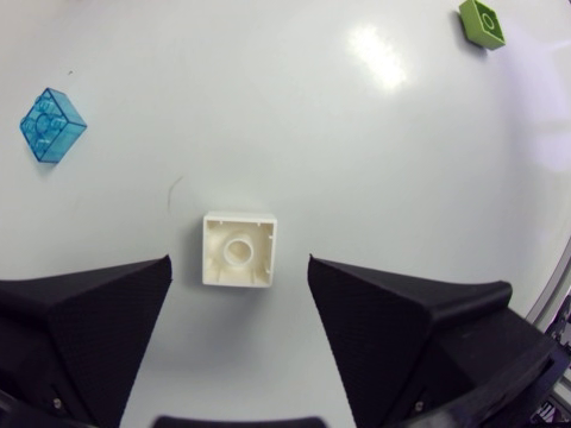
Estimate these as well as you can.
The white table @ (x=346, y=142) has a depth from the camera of 5in.
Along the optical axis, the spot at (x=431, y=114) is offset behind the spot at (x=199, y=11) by 1in.
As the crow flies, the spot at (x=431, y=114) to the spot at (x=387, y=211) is 3in.
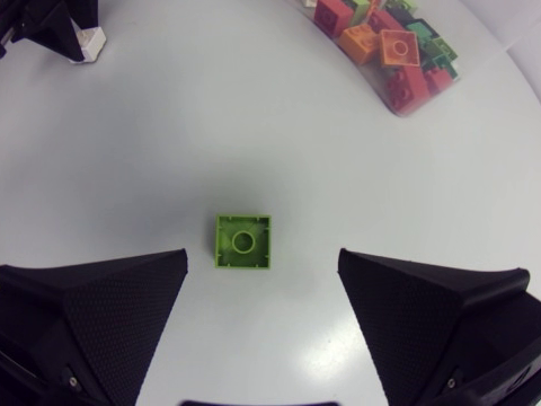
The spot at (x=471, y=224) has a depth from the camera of 7in.
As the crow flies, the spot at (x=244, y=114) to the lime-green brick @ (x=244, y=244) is 4in.
